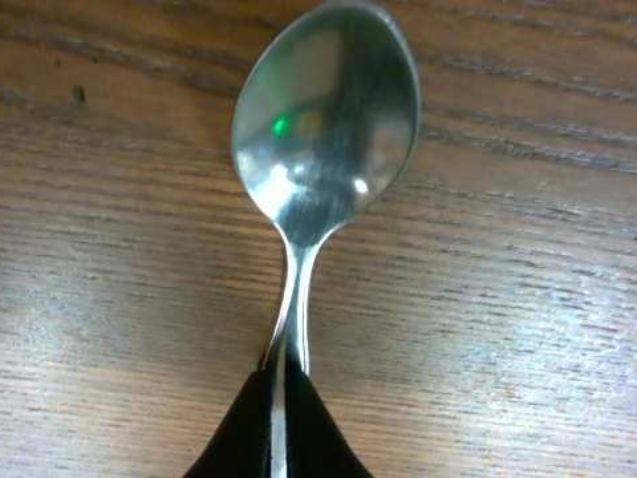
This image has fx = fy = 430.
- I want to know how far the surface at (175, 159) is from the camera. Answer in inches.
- about 2.9 in
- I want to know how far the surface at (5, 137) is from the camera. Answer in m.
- about 0.071 m
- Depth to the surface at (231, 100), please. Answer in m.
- about 0.071 m
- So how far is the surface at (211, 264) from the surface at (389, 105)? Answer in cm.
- about 4.4 cm
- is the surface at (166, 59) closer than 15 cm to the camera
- yes
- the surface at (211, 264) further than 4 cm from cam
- yes
